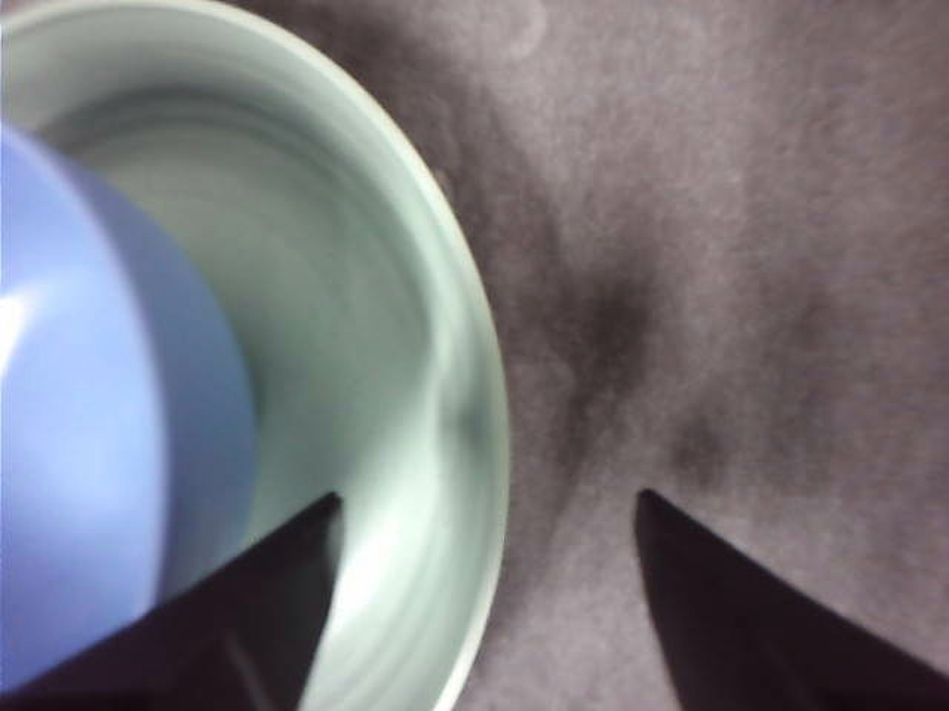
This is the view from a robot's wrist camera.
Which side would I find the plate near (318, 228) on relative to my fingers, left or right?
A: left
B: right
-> A
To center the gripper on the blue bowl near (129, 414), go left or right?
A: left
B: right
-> A
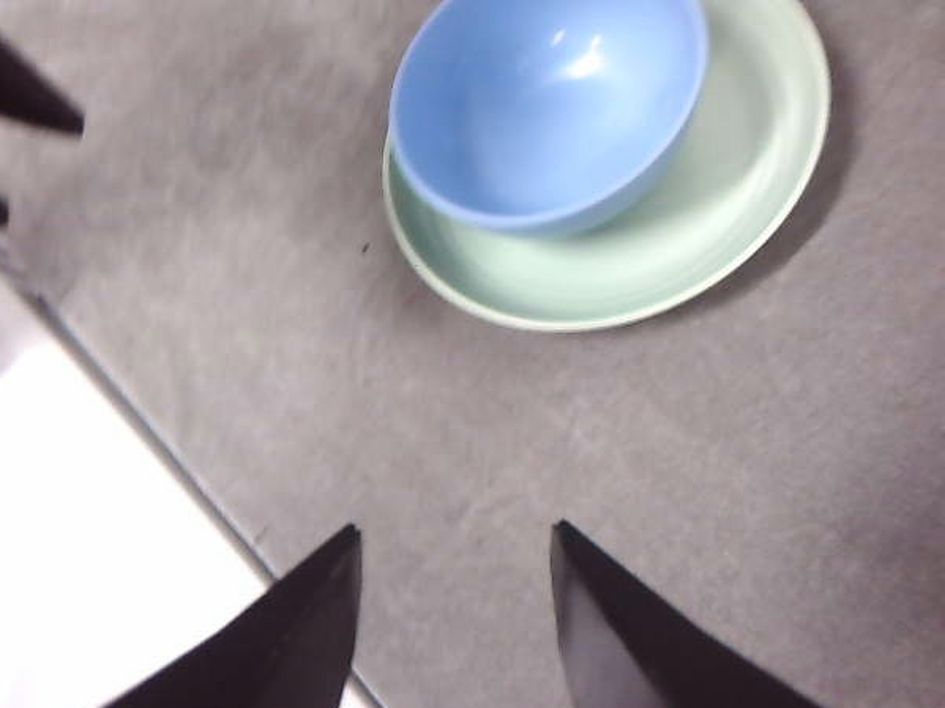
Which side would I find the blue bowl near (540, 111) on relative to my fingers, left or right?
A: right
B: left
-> A
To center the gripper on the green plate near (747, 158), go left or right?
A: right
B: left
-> A
